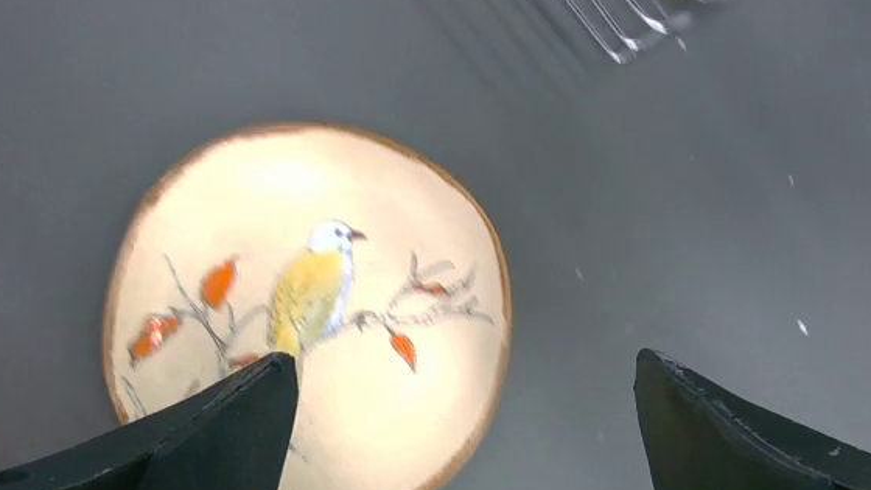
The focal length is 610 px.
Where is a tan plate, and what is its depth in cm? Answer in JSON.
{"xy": [314, 241], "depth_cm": 31.7}
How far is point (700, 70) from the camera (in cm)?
36.3
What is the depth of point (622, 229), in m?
0.35
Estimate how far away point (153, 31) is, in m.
0.32
